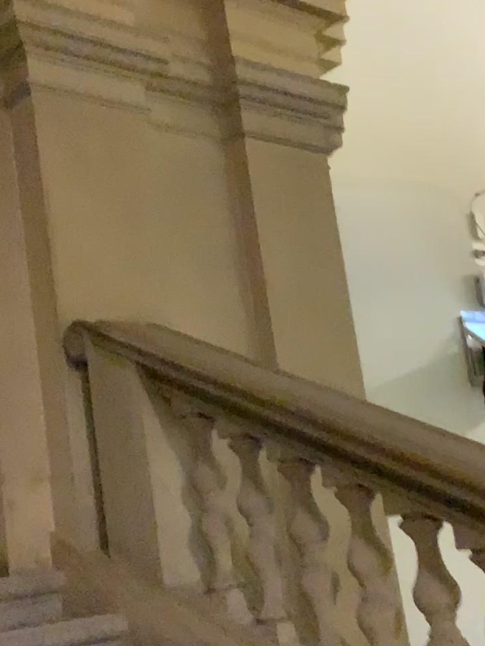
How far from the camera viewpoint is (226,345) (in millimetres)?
4485

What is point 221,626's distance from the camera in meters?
3.08

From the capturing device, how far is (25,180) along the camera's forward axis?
386 centimetres

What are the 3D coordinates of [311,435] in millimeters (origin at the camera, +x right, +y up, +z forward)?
(182, -298, 2836)

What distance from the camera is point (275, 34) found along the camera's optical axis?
4806 millimetres

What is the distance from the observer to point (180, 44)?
14.8 ft

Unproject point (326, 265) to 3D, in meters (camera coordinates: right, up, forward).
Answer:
(0.37, 0.25, 4.71)

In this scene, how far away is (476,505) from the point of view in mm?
2504

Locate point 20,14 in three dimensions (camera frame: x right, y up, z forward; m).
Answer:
(-0.82, 1.15, 3.93)

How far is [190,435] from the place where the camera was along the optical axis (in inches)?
135

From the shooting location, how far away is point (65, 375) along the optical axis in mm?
3675

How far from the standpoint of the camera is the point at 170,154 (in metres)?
4.39
